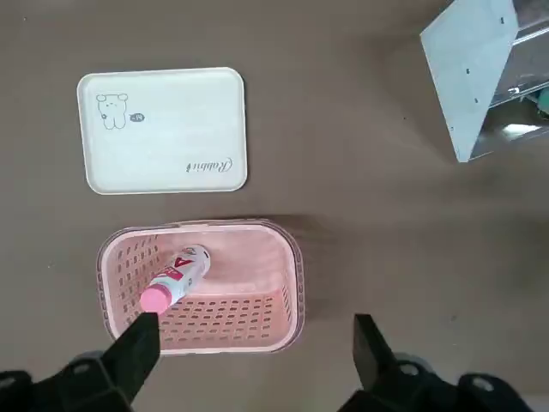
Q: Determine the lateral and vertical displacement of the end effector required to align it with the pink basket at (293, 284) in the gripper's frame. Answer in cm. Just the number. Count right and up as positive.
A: 2.8, -9.3
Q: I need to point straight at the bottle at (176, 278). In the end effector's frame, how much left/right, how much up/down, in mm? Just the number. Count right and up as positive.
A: -146, -93
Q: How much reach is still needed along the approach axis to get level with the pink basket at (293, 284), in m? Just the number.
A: 0.305
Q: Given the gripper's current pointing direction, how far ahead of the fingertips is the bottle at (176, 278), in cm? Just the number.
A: 32.9
